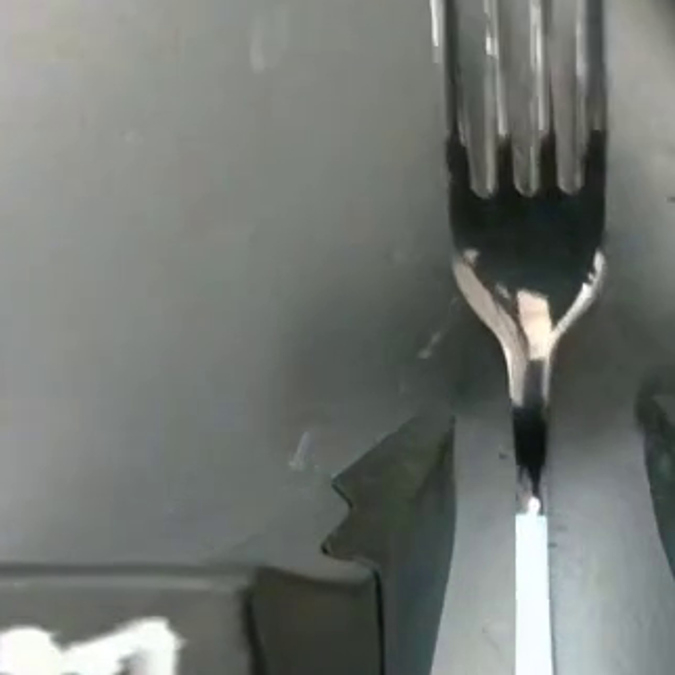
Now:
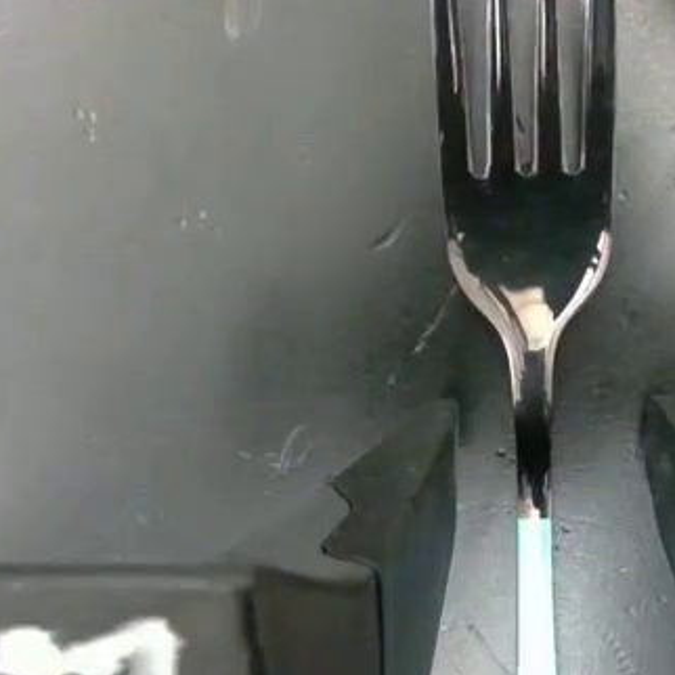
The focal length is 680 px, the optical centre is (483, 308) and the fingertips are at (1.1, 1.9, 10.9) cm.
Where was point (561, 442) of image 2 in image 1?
[560, 444]
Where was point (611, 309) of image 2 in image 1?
[609, 318]
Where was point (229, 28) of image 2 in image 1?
[255, 59]
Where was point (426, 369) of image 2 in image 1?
[434, 376]
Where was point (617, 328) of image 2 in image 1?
[616, 336]
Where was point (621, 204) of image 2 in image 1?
[616, 221]
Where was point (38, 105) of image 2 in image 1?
[83, 124]
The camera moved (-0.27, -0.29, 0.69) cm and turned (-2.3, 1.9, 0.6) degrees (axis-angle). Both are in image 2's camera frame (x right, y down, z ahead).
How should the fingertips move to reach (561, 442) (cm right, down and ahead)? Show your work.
Match in image 1: (560, 444)
Lens distortion: small
Corrected for the turn = (560, 444) rotated by (2.3, -1.9, -0.6) degrees = (538, 415)
Parallax in y = 415 - 442 = -27 px
Pixels from centre = 415 - 308 = 107 px
Depth = (focal length * move down - pixels from centre * move ahead) / parallax = (680 * (-0.29) - 107 * 0.69) / (-27) = (-197.2 - 73.83) / (-27) = -271.03 / (-27) = 10.0 cm
Right of the camera = (x - centre x) * depth / focal length = (561 - 483) * 10.0 / 680 = 1.1 cm
Down from the camera = (y - centre y) * depth / focal length = (442 - 308) * 10.0 / 680 = 2.0 cm
Offset = (right, down, depth) - fingertips = (1.1, 2.0, 10.0) - (1.1, 1.9, 10.9) = (0.0, 0.1, -0.9) cm
Is that point where the fingertips would close? yes
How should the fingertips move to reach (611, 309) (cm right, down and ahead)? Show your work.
Match in image 1: (609, 318)
Lens distortion: small
Corrected for the turn = (609, 318) rotated by (2.3, -1.9, -0.6) degrees = (586, 290)
Parallax in x = 586 - 611 = -25 px
Pixels from centre = 586 - 483 = 103 px
Depth = (focal length * move right - pixels from centre * move ahead) / parallax = (680 * (-0.27) - 103 * 0.69) / (-25) = (-183.6 - 71.07) / (-25) = -254.67 / (-25) = 10.2 cm
Right of the camera = (x - centre x) * depth / focal length = (611 - 483) * 10.2 / 680 = 1.9 cm
Down from the camera = (y - centre y) * depth / focal length = (309 - 308) * 10.2 / 680 = 0.0 cm
Offset = (right, down, depth) - fingertips = (1.9, 0.0, 10.2) - (1.1, 1.9, 10.9) = (0.8, -1.9, -0.7) cm
Is that point where the fingertips would close? no
